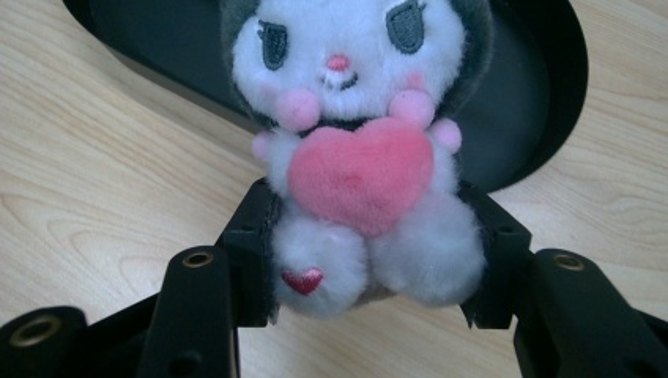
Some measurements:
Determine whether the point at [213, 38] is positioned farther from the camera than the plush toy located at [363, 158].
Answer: Yes.
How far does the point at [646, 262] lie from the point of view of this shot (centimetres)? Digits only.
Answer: 18.2
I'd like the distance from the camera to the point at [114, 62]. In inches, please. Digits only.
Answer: 7.9
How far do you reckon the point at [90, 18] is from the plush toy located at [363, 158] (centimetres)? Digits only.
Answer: 23.1
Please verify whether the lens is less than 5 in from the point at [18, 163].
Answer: No.
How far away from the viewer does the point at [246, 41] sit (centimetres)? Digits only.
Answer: 6.9
